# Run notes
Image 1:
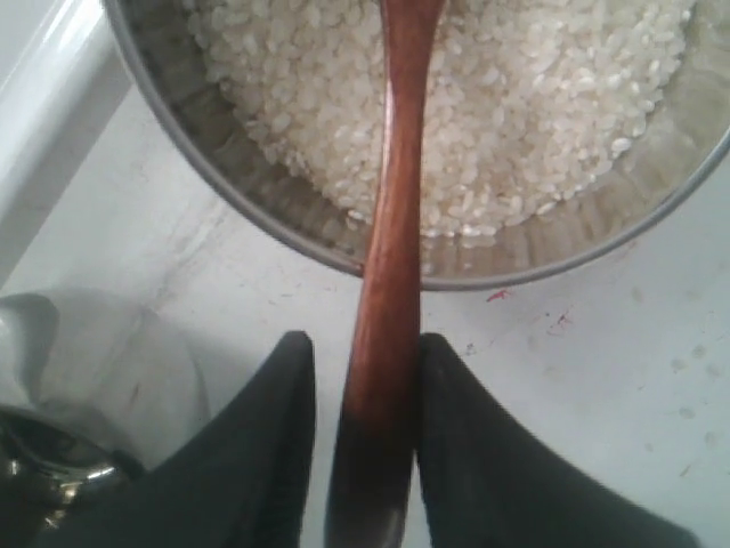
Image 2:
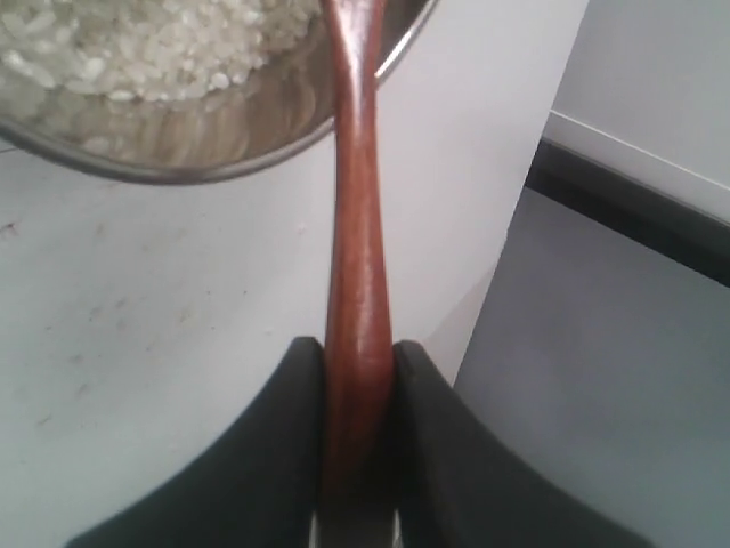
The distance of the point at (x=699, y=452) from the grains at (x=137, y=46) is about 106.2 centimeters.
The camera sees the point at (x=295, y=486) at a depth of 6.9 centimeters.
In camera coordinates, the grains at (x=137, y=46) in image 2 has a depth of 16.3 centimeters.
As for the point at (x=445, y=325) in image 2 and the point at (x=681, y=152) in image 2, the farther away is the point at (x=681, y=152) in image 2.
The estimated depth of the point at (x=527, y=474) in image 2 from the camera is 7.1 centimeters.
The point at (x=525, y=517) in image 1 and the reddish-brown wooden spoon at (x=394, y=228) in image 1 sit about 5.5 centimeters from each other.
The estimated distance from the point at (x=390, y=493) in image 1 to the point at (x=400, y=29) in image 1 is 8.7 centimeters.
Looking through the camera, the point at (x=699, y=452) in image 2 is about 93.3 centimeters away.
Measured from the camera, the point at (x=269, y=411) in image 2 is 8.7 centimeters away.
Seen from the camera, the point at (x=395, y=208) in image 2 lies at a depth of 36.6 centimeters.
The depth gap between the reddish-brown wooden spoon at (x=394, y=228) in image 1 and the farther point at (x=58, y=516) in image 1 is 4.7 centimeters.
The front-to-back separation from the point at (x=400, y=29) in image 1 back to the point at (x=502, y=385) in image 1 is 9.5 centimeters.
